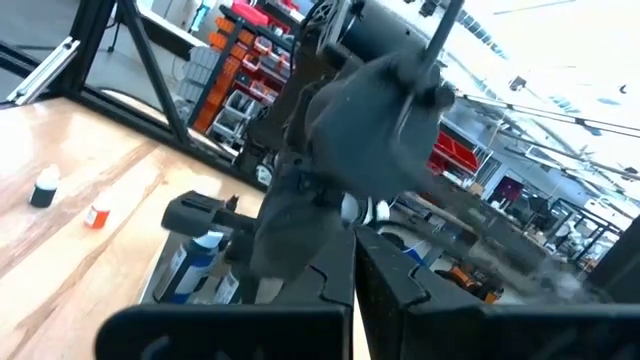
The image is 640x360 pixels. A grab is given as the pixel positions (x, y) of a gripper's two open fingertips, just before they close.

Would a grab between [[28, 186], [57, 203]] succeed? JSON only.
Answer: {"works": true}

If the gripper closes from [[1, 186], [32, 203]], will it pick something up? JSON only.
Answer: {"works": false, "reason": "slips"}

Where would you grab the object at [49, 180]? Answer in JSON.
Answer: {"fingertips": [[19, 189], [66, 198]]}

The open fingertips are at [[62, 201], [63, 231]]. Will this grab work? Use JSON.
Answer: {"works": false, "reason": "misses"}

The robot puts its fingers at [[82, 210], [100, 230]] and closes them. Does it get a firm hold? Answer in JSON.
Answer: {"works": true}

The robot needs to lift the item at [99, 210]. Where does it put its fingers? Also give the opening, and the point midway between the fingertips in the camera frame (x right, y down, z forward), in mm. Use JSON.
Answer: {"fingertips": [[67, 221], [121, 217]], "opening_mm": 57, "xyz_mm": [-257, 44, 367]}

